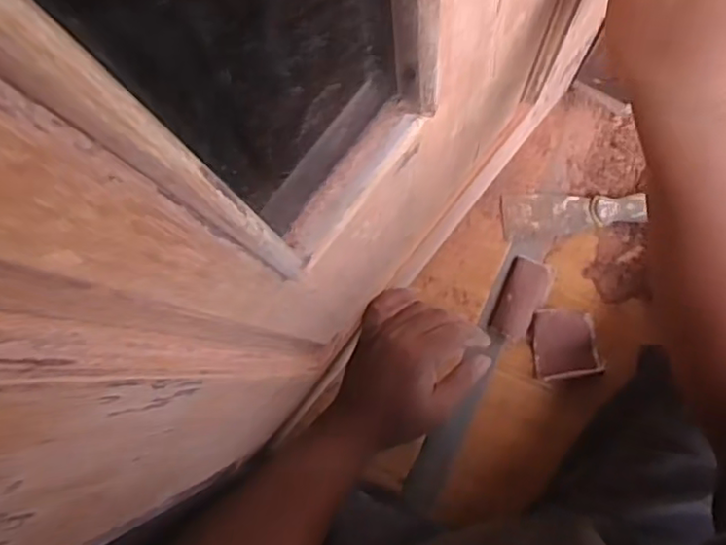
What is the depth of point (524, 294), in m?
0.644
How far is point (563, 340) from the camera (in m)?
0.636
